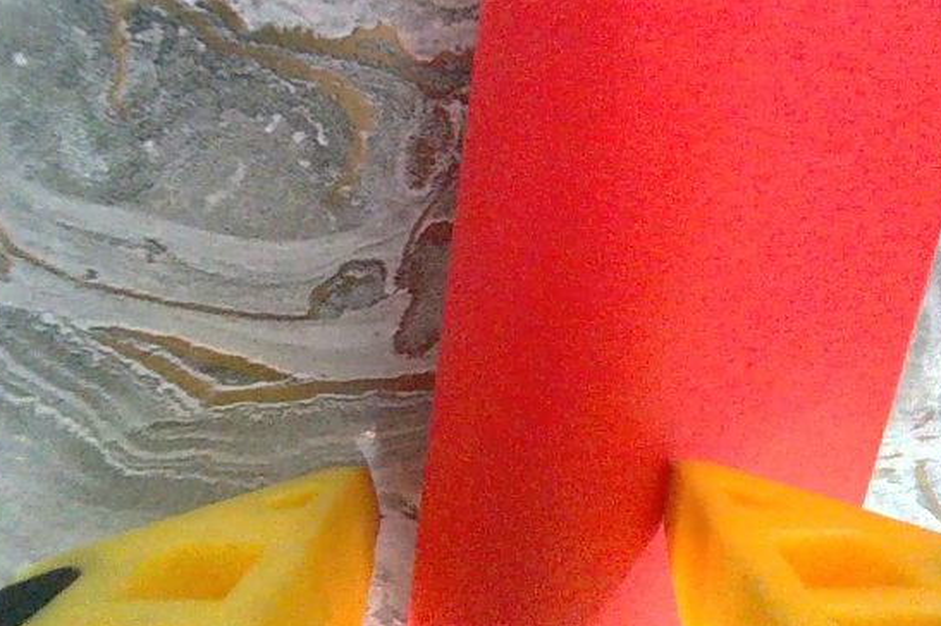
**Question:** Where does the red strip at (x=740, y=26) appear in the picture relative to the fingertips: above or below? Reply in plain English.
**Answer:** The red strip at (x=740, y=26) appears above the fingertips in the picture.

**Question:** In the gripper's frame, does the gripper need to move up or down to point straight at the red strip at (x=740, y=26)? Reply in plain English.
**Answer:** It's up.

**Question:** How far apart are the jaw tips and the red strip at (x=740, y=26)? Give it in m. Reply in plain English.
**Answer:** I estimate 0.069 m.

